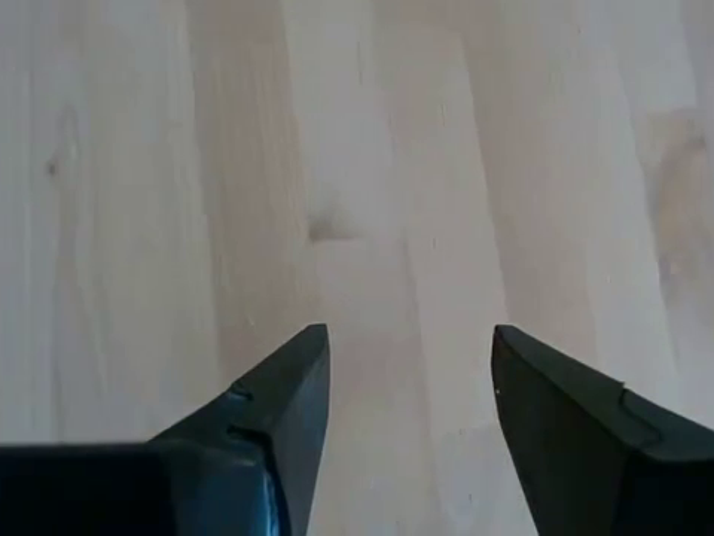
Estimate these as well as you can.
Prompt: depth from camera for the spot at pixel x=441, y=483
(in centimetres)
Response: 22.2

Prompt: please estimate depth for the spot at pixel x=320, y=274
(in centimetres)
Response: 22.8

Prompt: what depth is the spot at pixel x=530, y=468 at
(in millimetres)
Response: 92

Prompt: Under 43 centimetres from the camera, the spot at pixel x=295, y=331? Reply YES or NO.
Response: YES

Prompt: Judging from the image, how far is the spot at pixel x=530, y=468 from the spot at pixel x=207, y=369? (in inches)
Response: 6.3

